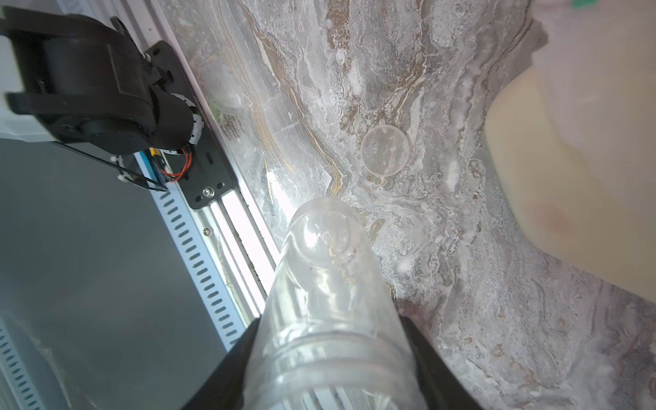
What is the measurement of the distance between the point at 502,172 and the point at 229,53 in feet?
1.121

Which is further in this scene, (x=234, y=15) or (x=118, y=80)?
(x=234, y=15)

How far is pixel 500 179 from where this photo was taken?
244 millimetres

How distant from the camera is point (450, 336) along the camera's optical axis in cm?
27.6

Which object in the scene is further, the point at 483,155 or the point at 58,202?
the point at 58,202

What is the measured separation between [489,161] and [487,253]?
0.098 meters

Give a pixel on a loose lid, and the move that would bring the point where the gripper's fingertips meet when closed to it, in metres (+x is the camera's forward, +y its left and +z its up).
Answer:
(385, 151), offset (0.177, -0.067, 0.105)

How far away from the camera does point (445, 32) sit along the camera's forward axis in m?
0.255

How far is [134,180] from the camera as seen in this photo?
317 mm

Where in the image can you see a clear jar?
(329, 276)

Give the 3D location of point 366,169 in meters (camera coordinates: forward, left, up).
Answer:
(0.277, -0.046, 0.036)

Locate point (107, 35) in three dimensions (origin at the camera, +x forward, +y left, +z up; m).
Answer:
(0.167, 0.161, 0.112)

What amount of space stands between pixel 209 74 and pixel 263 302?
28.6 centimetres

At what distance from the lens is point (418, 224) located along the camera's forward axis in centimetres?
27.3

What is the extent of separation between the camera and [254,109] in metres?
0.292

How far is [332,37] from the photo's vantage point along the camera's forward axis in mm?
272

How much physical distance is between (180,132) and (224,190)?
78 mm

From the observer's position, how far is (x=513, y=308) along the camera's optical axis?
0.264m

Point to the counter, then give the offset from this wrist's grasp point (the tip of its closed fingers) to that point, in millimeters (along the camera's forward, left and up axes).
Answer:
(443, 89), offset (164, -129, 169)

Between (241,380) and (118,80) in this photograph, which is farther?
(118,80)
